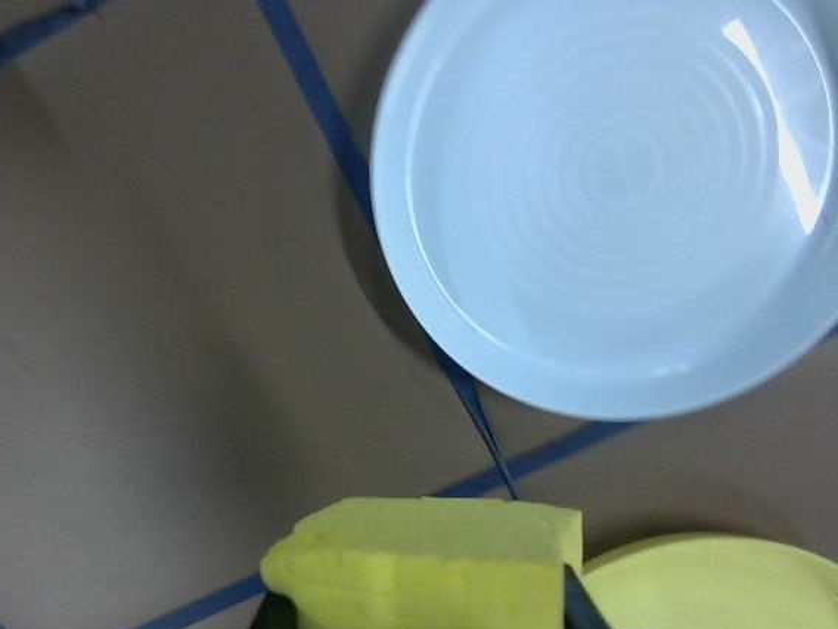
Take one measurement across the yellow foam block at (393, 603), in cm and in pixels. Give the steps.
Real size ≈ 5.0 cm
Edge pixels: (295, 603), (562, 603)
Size in pixels = 562 - 295 = 267 px
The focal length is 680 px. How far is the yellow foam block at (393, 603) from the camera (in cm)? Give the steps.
Depth = focal length × real size / size in pixels = 680 × 5.0 / 267 = 12.7 cm
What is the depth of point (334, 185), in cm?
25.6
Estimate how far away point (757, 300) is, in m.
0.256
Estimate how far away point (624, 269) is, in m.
0.255
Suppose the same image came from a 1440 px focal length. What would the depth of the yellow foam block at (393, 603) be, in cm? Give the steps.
Depth = focal length × real size / size in pixels = 1440 × 5.0 / 267 = 27.0 cm
